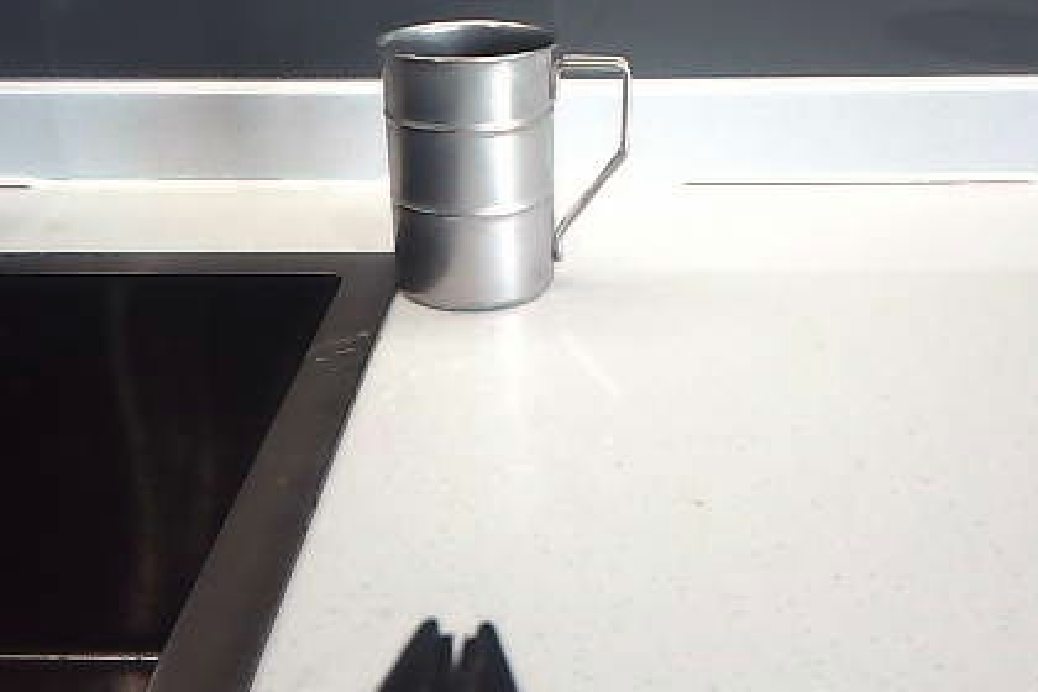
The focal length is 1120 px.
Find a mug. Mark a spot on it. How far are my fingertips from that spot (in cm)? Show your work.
Where the fingertips would meet: at (462, 671), depth ≈ 9.6 cm
Mug: at (468, 164), depth ≈ 43.7 cm
Ahead = object depth − fingertip depth = 43.7 − 9.6 = 34.1 cm
Right of the fingertips ≈ -3.0 cm
Down from the fingertips ≈ -6.4 cm
Distance = √(ahead² + right² + down²) = √(34.1² + (-3.0)² + (-6.4)²) = 34.8 cm
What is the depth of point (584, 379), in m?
0.408
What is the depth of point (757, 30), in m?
0.608
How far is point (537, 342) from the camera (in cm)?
43.6
